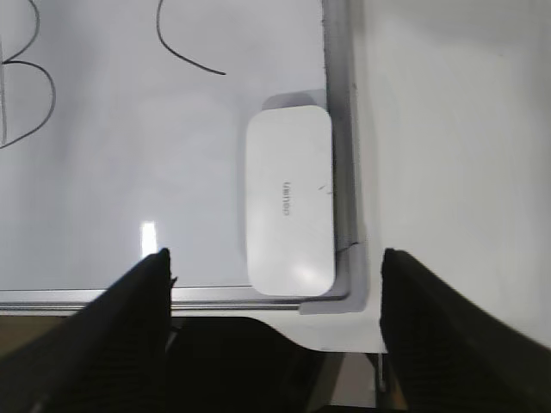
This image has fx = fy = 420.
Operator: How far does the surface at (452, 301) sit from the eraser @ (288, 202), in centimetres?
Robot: Straight line: 20.9 centimetres.
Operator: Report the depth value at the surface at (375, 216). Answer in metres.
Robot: It's about 0.320 metres away.
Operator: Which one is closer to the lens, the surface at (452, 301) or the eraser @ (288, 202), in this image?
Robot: Looks like the surface at (452, 301).
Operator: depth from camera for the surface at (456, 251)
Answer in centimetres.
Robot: I'd say 30.4 centimetres.
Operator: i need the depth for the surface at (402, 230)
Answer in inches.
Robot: Close to 12.4 inches.
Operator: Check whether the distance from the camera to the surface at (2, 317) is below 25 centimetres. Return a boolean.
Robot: false
